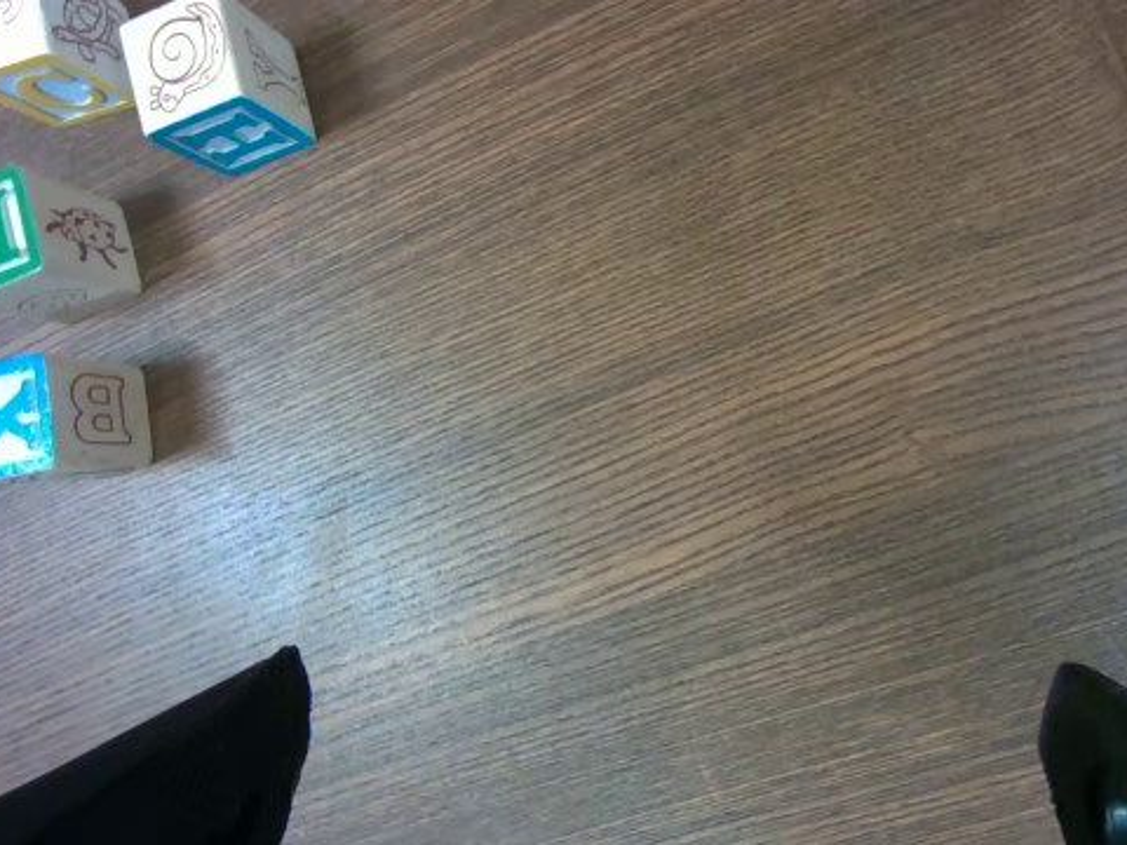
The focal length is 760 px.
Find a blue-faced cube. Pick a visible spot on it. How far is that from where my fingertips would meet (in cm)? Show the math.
Where the fingertips would meet: at (674, 699), depth ≈ 9.5 cm
Blue-faced cube: at (217, 78), depth ≈ 18.8 cm
Ahead = object depth - fingertip depth = 18.8 - 9.5 = 9.3 cm
Right of the fingertips ≈ -11.4 cm
Down from the fingertips ≈ -12.0 cm
Distance = √(ahead² + right² + down²) = √(9.3² + (-11.4)² + (-12.0)²) = 19.0 cm
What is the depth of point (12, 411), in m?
0.191
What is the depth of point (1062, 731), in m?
0.091
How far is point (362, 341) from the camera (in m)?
0.210
